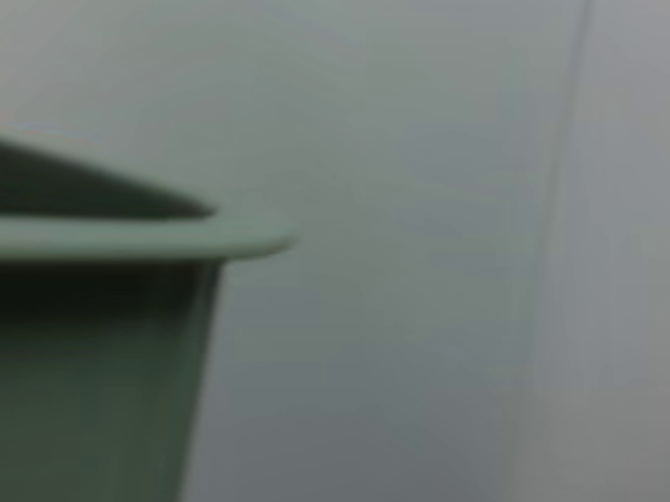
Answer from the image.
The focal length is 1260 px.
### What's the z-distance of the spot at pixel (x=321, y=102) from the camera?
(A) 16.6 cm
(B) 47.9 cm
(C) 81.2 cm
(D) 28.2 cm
(B) 47.9 cm

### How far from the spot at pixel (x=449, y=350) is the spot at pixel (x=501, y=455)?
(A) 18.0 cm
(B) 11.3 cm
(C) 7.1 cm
(C) 7.1 cm

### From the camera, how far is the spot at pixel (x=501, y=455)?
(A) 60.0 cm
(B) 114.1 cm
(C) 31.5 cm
(A) 60.0 cm

